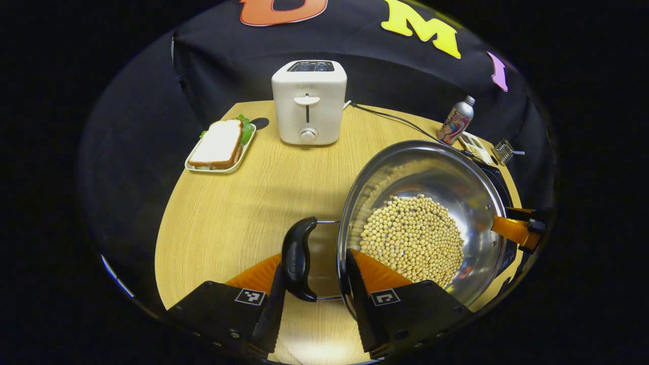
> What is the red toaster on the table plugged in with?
The toaster is white, not red; it has a dark cord.
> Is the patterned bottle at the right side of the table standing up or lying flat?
It is standing up, though it looks tilted in the wide-angle view.
> What's the depth to the sandwich at (219, 144)? No need to be exact.
24 centimetres
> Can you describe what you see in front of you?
I see a light wooden table with a white toaster, a sandwich on a small plate, and a large metal pan holding pale round beans, with a bottle standing behind it. My gripper's fingers are at a black handle on the near side of the pan. Dark fabric with colourful letters hangs behind the table.
